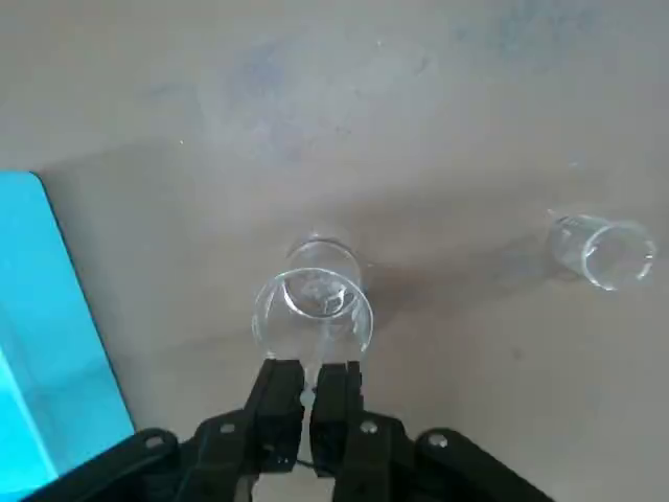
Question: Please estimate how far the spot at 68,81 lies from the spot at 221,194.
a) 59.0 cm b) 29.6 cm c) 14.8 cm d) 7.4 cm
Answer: c)

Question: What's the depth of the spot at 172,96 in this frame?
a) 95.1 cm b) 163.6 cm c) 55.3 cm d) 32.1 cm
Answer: d)

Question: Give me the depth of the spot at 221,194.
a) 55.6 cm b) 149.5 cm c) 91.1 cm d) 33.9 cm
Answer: d)

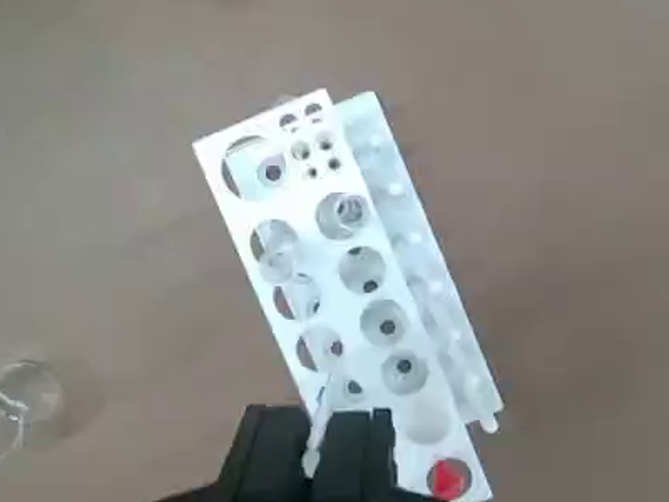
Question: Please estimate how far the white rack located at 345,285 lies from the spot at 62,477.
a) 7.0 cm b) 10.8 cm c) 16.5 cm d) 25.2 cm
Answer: d)

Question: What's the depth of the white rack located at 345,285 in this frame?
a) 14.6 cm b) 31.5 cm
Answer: b)

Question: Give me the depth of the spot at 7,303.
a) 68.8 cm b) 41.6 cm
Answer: b)

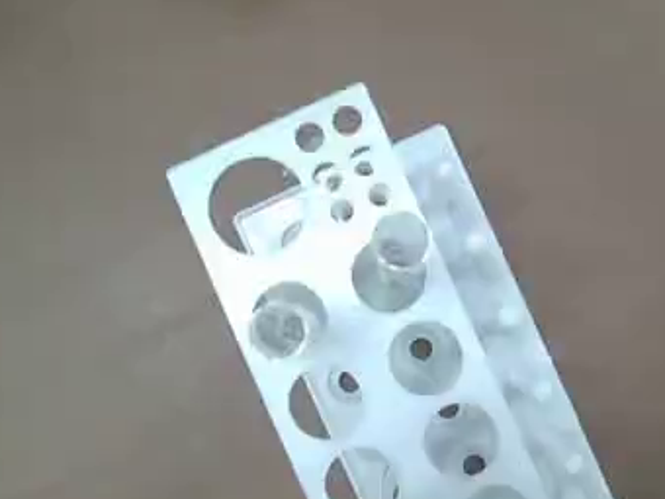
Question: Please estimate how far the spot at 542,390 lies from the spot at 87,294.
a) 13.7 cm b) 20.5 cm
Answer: b)

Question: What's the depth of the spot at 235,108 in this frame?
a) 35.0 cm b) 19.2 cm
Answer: a)

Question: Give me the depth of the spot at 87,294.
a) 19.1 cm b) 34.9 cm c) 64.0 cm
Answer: b)

